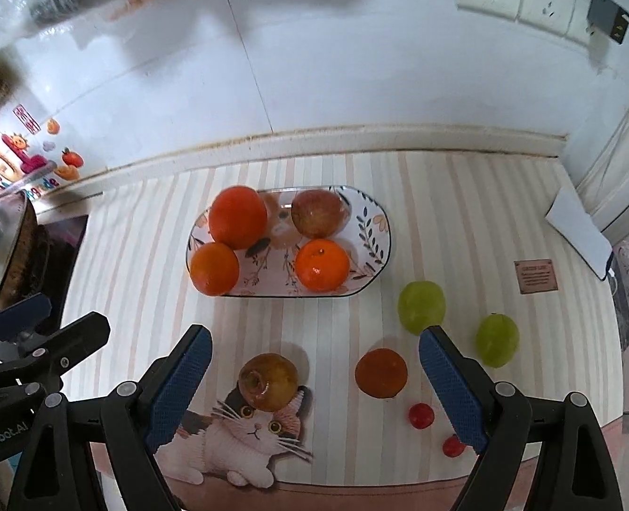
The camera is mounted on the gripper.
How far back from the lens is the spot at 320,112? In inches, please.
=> approximately 15.7 in
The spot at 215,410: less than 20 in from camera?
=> yes
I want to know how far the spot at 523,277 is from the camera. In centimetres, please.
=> approximately 32.7 cm
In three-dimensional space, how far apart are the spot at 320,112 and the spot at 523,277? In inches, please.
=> approximately 14.9 in
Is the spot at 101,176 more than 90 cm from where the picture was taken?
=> no
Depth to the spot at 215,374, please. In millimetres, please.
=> approximately 336 mm
